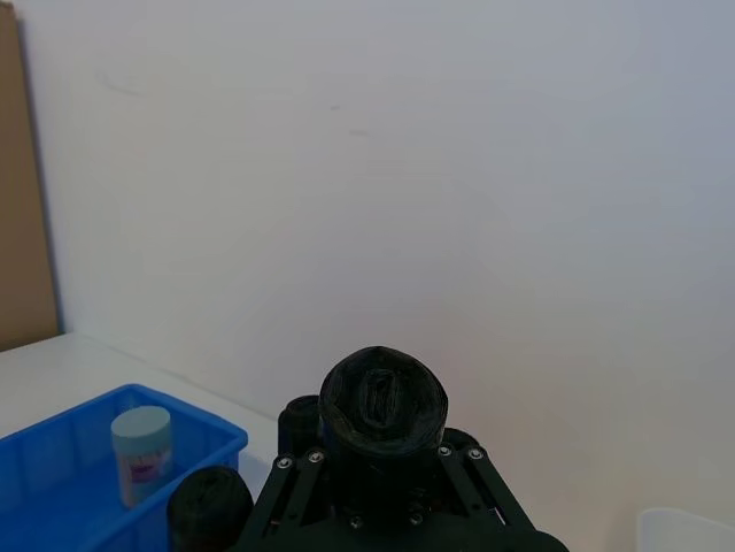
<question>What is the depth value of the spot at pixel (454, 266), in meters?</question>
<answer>~0.402 meters</answer>
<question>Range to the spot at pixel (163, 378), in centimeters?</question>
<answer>~64.3 centimeters</answer>
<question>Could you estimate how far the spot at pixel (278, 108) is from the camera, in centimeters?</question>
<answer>~46.3 centimeters</answer>
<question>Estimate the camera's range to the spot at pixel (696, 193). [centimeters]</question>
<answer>~30.2 centimeters</answer>
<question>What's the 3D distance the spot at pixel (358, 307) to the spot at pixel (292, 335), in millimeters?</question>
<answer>~102 millimeters</answer>
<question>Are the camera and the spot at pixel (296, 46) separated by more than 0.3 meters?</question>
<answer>yep</answer>
